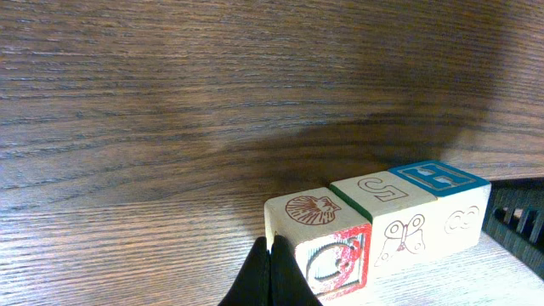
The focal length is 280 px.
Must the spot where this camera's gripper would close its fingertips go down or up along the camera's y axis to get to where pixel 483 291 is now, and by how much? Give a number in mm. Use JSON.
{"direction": "down", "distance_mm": 69}

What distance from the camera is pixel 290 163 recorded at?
0.113 metres

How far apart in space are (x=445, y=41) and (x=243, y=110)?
0.316ft

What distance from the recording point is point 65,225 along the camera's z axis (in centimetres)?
9.0

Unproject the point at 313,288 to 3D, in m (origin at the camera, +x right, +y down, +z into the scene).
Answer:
(0.014, 0.046, 0.094)

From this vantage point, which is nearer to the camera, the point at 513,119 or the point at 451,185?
the point at 451,185

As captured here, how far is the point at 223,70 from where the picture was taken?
0.093m

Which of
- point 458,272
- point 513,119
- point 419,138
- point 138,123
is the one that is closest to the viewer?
point 138,123

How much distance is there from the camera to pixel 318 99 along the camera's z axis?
4.27 inches

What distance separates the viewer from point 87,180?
3.50 inches

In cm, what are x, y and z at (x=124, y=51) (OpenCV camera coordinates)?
(-4.4, -3.1, 8.2)

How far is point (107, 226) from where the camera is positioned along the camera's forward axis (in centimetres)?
9.5

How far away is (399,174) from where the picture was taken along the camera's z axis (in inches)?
4.92

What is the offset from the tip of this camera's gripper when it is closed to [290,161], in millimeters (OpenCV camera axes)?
(8, -30, 17)

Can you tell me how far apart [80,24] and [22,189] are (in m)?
0.053

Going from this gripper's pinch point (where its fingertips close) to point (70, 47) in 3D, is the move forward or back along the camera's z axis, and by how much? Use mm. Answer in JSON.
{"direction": "back", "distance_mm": 18}

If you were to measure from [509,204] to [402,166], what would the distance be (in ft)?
0.150

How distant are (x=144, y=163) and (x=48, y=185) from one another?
2.9cm

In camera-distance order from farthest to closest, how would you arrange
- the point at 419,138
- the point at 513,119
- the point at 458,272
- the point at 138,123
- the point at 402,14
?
the point at 458,272
the point at 513,119
the point at 419,138
the point at 402,14
the point at 138,123

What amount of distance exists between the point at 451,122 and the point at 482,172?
0.152 ft

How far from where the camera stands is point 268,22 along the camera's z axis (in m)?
0.094

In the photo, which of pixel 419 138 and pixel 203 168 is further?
pixel 419 138

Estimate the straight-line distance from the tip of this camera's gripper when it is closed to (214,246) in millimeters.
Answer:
29

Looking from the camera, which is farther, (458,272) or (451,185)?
(458,272)

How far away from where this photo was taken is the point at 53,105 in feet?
0.262

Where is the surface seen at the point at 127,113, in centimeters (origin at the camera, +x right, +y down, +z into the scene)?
(-4.6, -1.3, 8.7)
